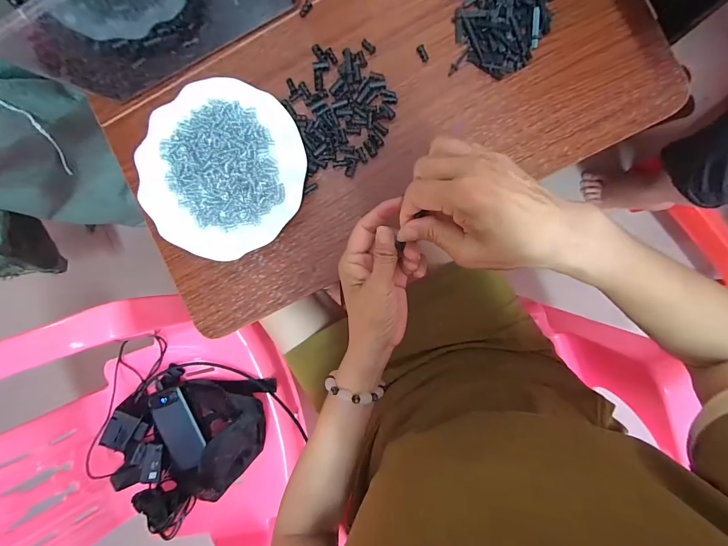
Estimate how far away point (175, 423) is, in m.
0.629
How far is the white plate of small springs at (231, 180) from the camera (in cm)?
38.2
